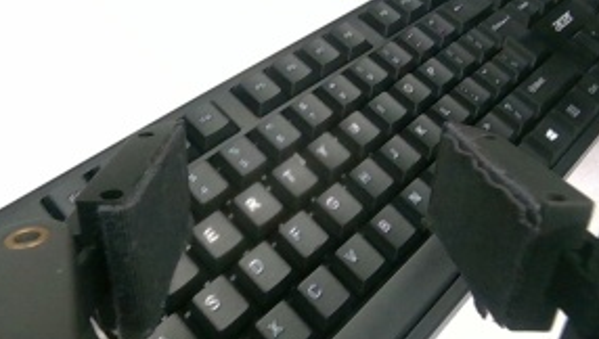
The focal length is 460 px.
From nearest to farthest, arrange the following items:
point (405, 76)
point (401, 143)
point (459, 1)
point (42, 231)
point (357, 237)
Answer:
point (42, 231), point (357, 237), point (401, 143), point (405, 76), point (459, 1)

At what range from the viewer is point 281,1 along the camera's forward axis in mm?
267

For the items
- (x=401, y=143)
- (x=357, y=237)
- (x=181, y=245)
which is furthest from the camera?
(x=401, y=143)

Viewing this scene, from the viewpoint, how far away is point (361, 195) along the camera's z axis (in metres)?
0.176

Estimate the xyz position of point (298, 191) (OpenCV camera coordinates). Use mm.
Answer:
(-1, 8, 168)

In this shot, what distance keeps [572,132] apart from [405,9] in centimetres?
10.0

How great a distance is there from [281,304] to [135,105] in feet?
0.380

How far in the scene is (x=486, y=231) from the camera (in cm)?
9.1

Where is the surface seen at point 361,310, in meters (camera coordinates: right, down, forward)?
(0.020, 0.047, 0.149)

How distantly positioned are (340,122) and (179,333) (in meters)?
0.109

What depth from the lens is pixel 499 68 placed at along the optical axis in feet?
0.760

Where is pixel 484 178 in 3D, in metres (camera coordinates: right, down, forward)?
(0.037, 0.002, 0.092)

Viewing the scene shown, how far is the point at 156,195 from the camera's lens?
0.288 feet

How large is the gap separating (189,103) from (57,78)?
7.0 centimetres

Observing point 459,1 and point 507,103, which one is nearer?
point 507,103

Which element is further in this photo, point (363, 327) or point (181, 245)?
point (363, 327)

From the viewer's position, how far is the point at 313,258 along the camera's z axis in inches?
6.17

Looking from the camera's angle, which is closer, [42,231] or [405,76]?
[42,231]

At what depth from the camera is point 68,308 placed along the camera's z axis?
60 millimetres

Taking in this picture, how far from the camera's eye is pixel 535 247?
7.8cm

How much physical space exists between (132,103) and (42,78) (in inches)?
1.68

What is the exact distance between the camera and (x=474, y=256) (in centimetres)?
9.5

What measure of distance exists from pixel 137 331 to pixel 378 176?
0.117 metres
